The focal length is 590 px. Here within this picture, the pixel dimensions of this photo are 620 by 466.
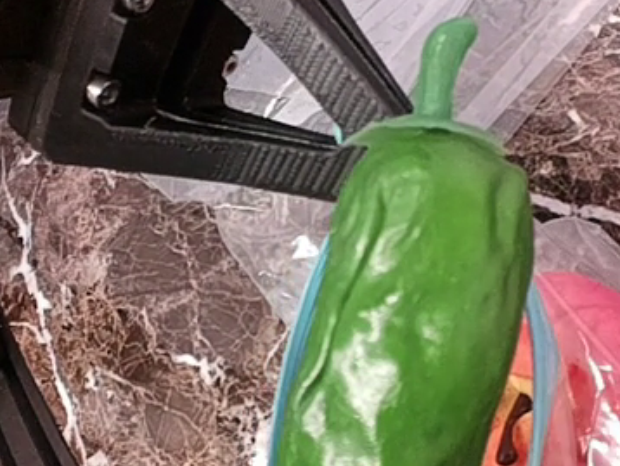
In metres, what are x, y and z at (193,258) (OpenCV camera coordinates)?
(-0.055, 0.012, 0.276)

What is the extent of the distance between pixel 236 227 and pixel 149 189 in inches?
2.92

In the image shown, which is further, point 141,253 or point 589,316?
point 141,253

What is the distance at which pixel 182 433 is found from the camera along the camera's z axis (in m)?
0.237

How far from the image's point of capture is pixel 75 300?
30.8 centimetres

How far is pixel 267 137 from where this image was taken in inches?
4.65

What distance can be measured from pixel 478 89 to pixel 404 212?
0.640ft

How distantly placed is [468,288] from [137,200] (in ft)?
0.921

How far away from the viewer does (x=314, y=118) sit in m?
0.271

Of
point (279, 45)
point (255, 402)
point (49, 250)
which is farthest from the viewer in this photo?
point (49, 250)

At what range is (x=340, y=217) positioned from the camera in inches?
2.68

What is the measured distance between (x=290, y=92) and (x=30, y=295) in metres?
0.196

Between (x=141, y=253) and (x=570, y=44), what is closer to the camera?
(x=570, y=44)

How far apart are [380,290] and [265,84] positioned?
0.255 meters

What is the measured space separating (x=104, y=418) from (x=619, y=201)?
241 millimetres

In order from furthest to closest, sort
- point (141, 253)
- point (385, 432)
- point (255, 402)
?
1. point (141, 253)
2. point (255, 402)
3. point (385, 432)

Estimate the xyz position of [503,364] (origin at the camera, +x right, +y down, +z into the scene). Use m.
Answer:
(0.022, 0.015, 0.063)

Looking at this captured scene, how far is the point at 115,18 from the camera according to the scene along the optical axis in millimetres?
107

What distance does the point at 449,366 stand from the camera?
2.36 inches

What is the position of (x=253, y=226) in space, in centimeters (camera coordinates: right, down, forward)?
(-2.5, -0.3, 26.4)

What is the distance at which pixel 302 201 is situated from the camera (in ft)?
0.843

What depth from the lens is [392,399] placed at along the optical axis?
0.061 metres

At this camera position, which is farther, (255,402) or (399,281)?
(255,402)
